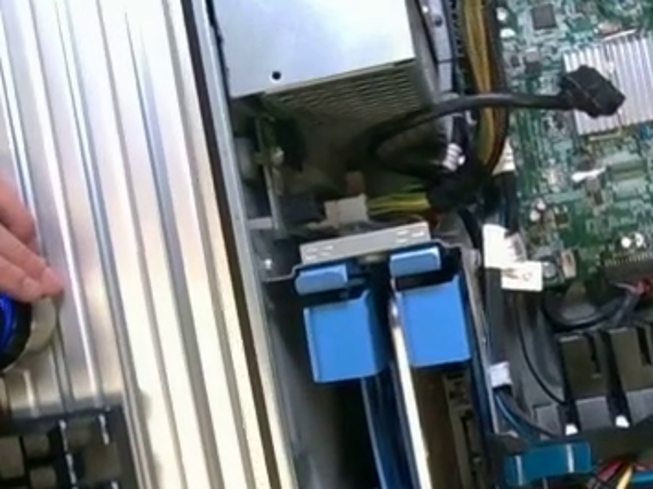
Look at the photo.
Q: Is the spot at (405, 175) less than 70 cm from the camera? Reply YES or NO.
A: YES.
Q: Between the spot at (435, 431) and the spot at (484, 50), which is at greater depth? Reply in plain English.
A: Looks like the spot at (484, 50).
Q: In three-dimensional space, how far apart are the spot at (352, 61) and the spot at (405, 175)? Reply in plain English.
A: Close to 13.3 cm.
